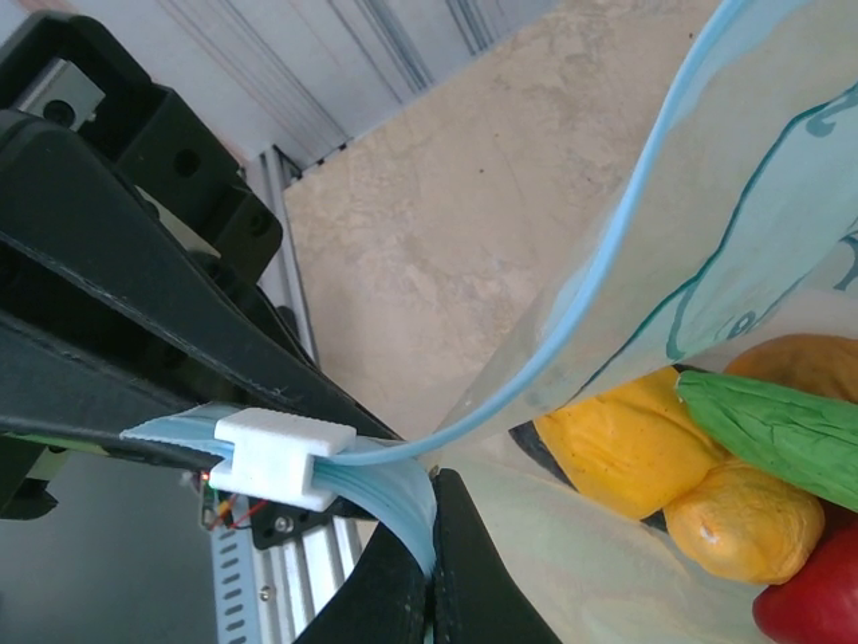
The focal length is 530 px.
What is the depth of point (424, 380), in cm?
39.6
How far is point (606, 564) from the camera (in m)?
0.298
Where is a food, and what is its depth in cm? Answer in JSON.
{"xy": [748, 526], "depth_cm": 19.3}
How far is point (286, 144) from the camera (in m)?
0.599
